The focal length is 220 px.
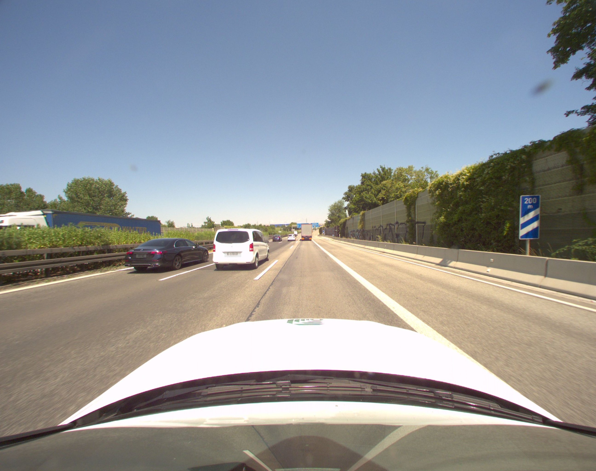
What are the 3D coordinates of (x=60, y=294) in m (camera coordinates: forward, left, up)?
(6.07, 6.57, -1.63)

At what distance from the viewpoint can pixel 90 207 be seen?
132 feet

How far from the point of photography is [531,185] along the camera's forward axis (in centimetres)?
844

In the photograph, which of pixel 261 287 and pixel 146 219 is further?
pixel 146 219

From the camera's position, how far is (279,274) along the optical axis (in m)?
8.52

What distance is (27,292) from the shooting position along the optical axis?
643cm

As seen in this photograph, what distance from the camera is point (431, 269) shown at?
30.6 ft

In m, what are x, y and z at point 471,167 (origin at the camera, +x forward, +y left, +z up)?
(10.91, -8.29, 3.23)

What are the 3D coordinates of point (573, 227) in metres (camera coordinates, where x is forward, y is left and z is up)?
(7.20, -8.77, 0.21)

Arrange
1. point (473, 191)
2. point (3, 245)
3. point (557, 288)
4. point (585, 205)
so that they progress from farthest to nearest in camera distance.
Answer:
1. point (473, 191)
2. point (3, 245)
3. point (585, 205)
4. point (557, 288)

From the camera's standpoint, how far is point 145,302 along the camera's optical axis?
5.22 m

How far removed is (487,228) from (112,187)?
57459mm

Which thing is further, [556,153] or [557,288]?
[556,153]

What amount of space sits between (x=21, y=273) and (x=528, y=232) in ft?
60.5

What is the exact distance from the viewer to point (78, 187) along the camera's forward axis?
41955 mm

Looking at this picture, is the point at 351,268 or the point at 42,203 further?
the point at 42,203

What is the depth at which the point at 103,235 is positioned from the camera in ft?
36.0

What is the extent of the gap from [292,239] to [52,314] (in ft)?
150

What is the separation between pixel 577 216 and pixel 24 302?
51.5ft

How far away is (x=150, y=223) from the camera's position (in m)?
30.0

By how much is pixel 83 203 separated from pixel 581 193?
2293 inches

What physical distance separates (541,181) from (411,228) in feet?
31.5

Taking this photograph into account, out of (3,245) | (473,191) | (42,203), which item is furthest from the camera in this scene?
(42,203)
